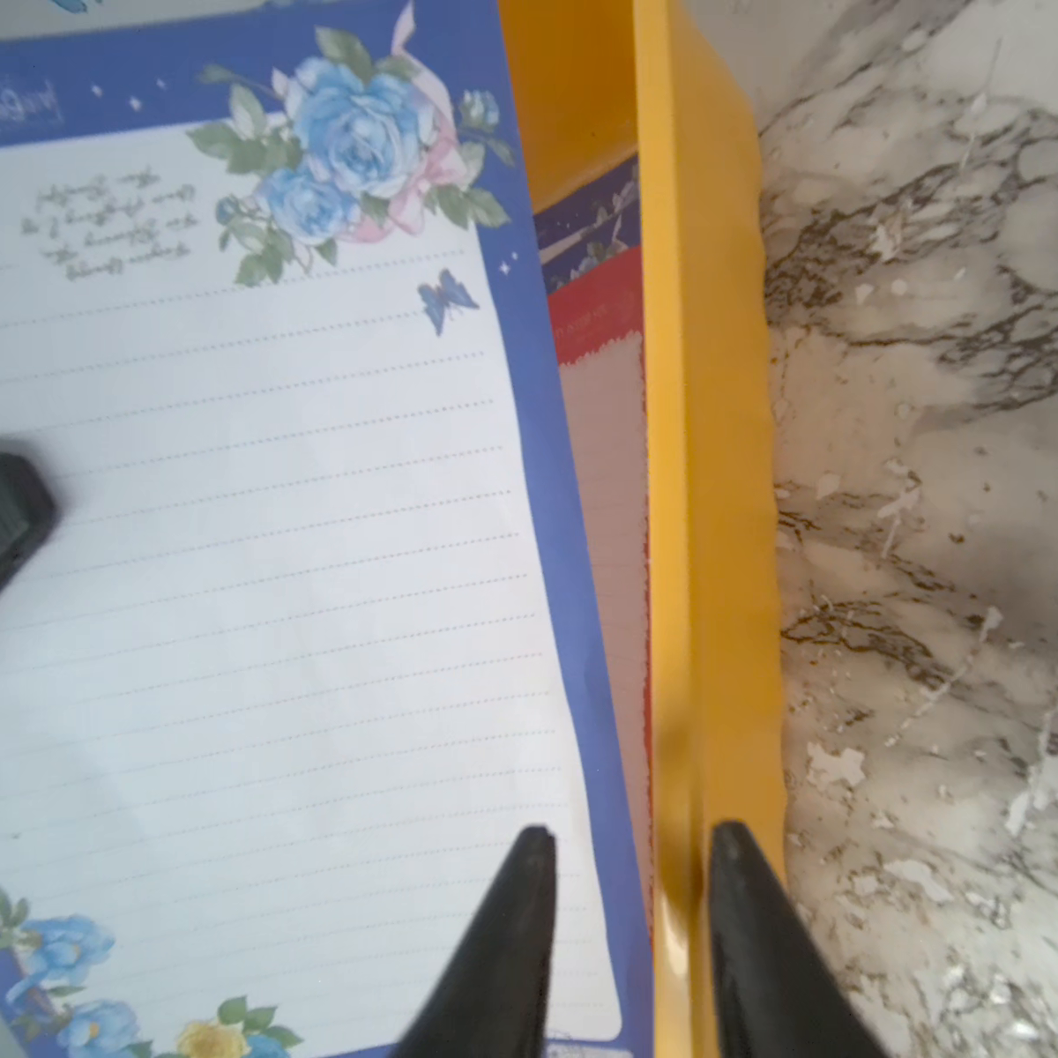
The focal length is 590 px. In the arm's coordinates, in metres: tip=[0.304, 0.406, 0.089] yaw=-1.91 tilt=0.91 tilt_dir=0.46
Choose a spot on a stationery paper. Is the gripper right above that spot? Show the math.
Stationery paper: pixel (162, 258)
Spot straight below the gripper: (829, 765)
Error right in the picture ≈ -0.055 m
Error up in the picture ≈ 0.093 m
Picture right, in the arm's axes = (cos(yaw), sin(yaw)) = (cos(-1.91), sin(-1.91)) = (-0.333, -0.943)
Picture up, in the arm's axes = (-sin(yaw), cos(yaw)) = (0.943, -0.333)
Move = error right × picture right + error up × picture up = -0.055 × (-0.333, -0.943) + 0.093 × (0.943, -0.333) = (0.106, 0.021) m
Target = tip + move = (0.304, 0.406) + (0.106, 0.021) = (0.410, 0.427) m
Length of the move = √(0.106² + 0.021²) = 0.108 m
Lined up (within 0.02 m)? 0.108 ≥ 0.02, so no
